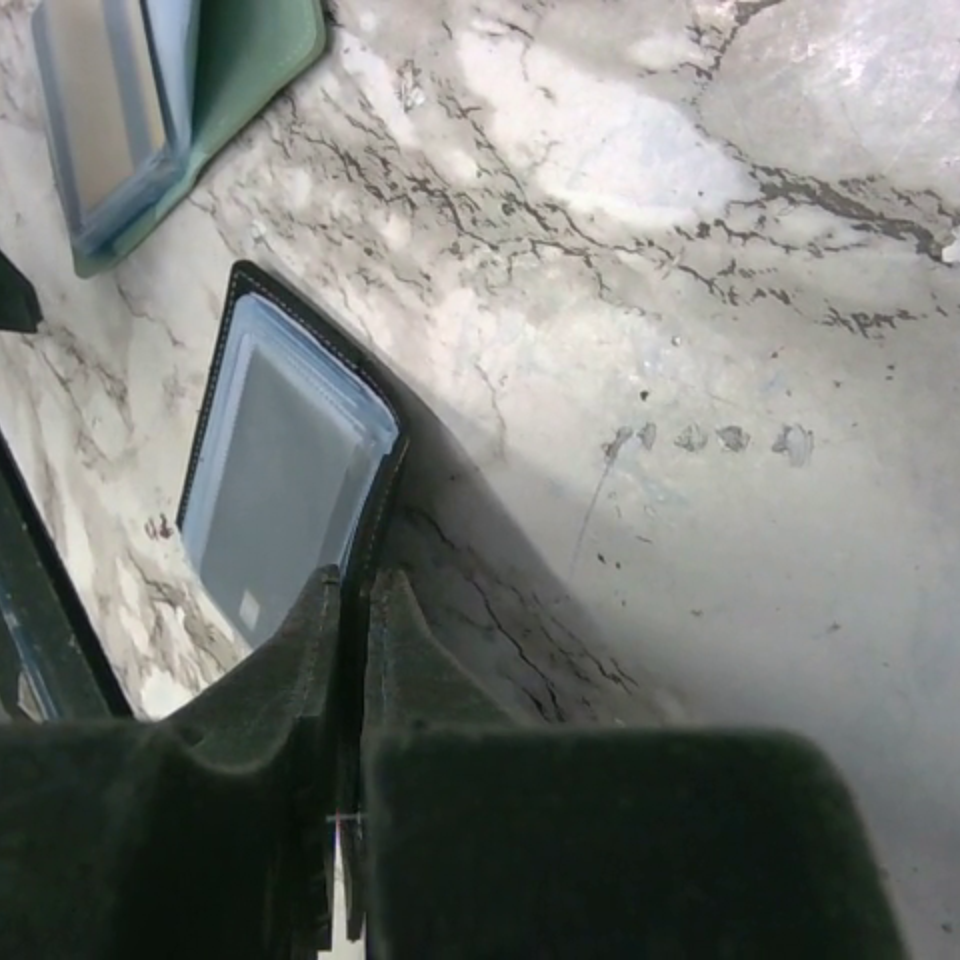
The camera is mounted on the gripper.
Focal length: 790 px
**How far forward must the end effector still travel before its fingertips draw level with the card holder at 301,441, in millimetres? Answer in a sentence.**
The forward distance from the fingertips along the gripper's axis to the card holder at 301,441 is 62mm.

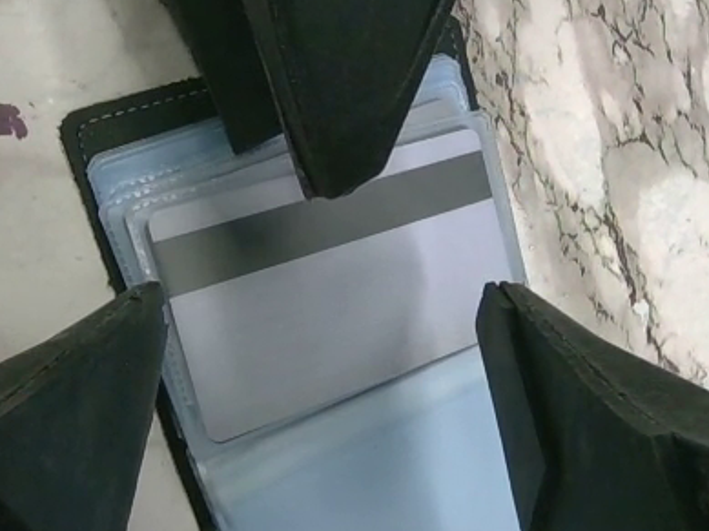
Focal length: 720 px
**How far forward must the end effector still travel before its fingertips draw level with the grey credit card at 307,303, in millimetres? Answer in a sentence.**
The forward distance from the fingertips along the gripper's axis to the grey credit card at 307,303 is 11mm.

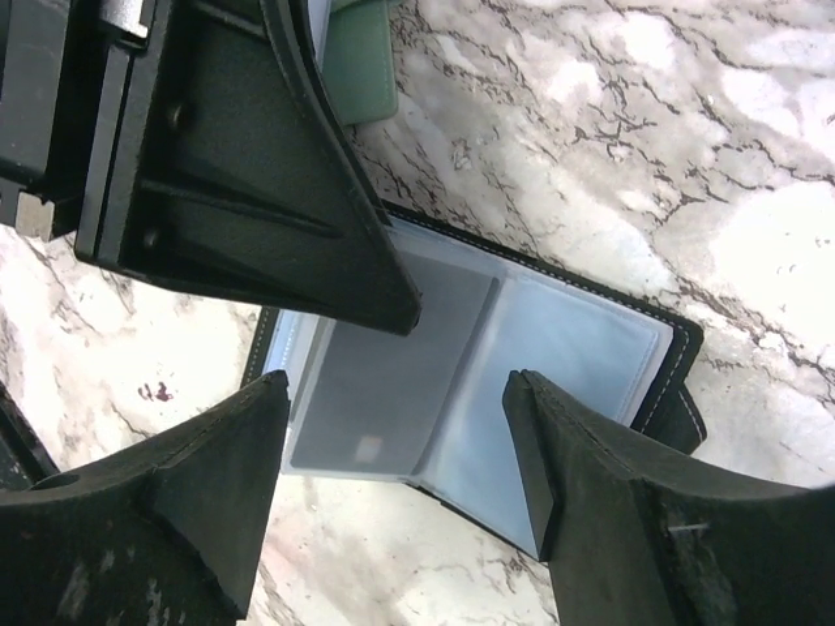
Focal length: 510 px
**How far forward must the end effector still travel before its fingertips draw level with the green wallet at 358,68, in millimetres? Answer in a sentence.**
The forward distance from the fingertips along the gripper's axis to the green wallet at 358,68 is 115mm.

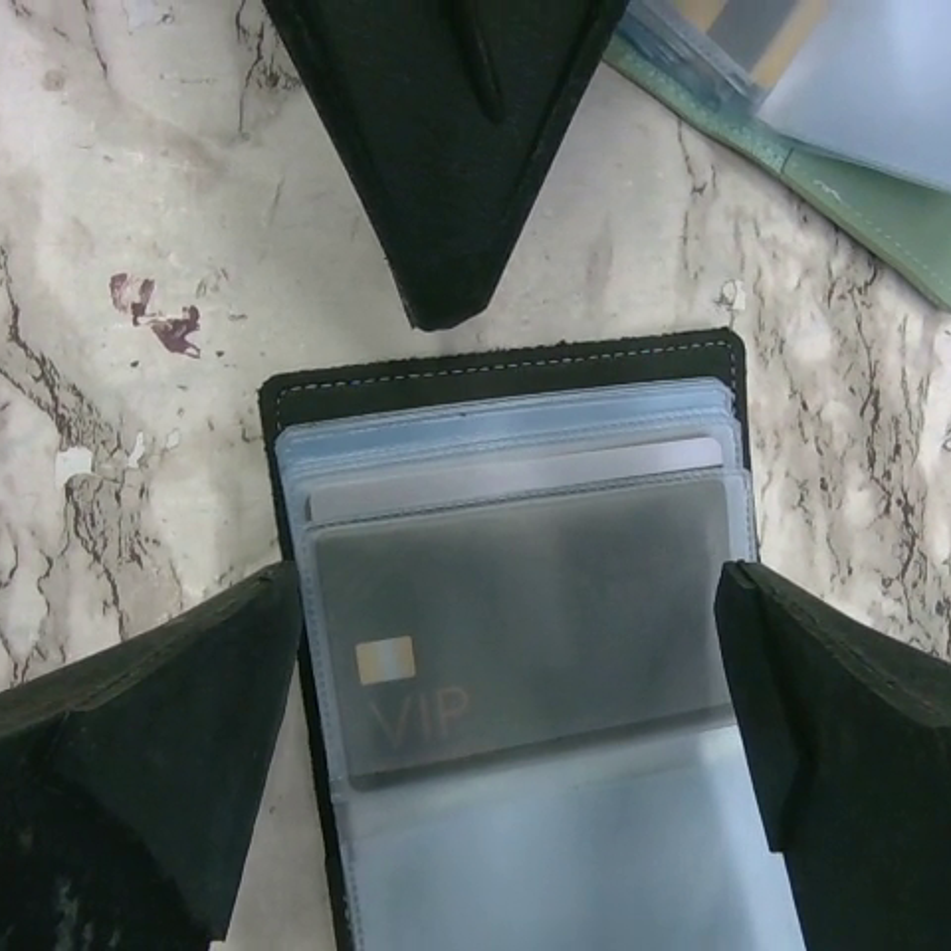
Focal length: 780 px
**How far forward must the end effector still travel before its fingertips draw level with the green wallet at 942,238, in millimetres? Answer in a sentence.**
The forward distance from the fingertips along the gripper's axis to the green wallet at 942,238 is 81mm.

